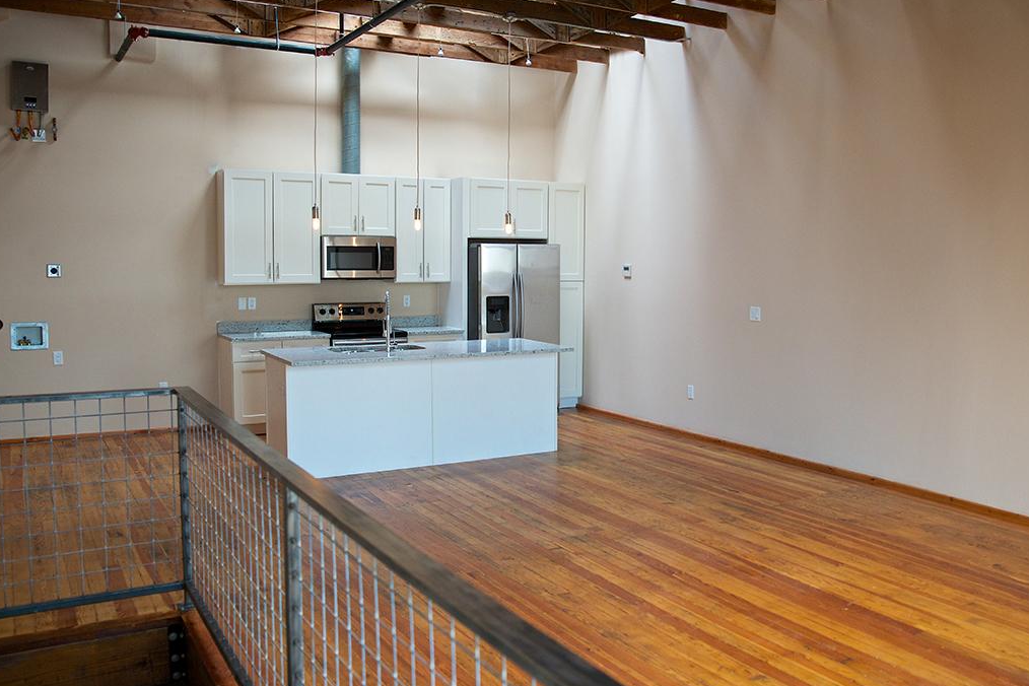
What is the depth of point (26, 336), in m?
7.484
